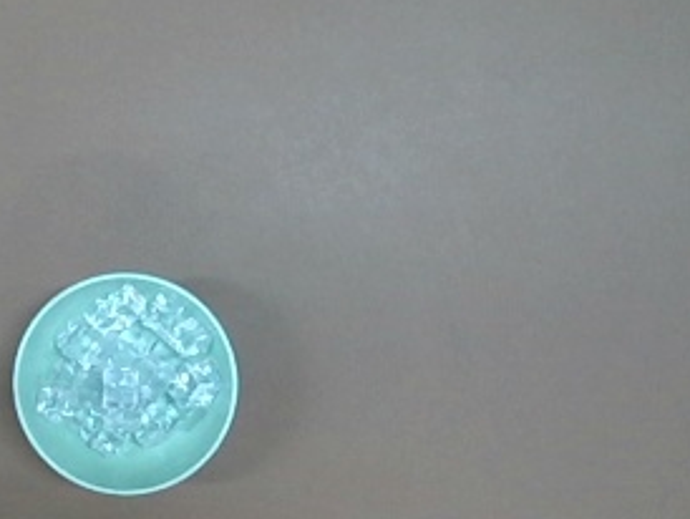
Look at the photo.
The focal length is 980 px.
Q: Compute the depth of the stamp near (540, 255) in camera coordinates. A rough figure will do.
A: There isn't a stamp in this view.
Q: From the camera, how far is the surface at (600, 154)? A rough figure will do.
A: around 26 inches
Q: Tell me the distance from the viewpoint to the bowl near (39, 419). A rough figure will do.
A: around 23 inches
